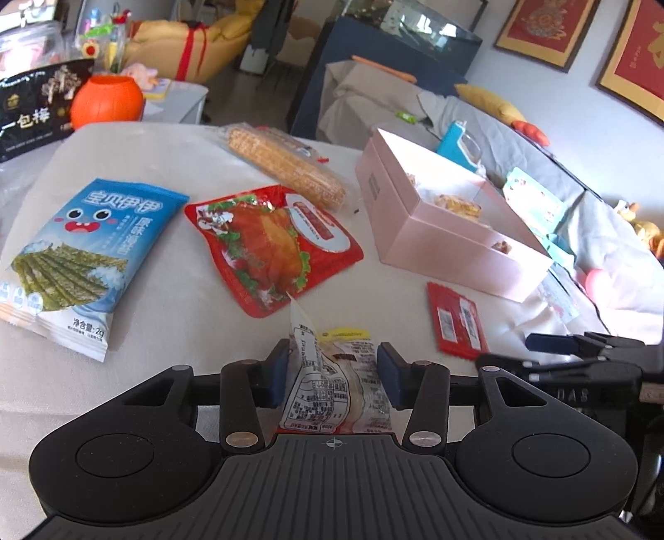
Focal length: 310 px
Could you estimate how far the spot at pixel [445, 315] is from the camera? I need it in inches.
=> 9.3 in
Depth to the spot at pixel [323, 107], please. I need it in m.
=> 1.676 m
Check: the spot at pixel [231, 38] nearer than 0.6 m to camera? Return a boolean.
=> false
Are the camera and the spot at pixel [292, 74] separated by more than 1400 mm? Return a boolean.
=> true
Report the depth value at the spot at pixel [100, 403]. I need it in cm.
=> 10.2 cm
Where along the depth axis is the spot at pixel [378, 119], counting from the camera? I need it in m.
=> 1.216 m
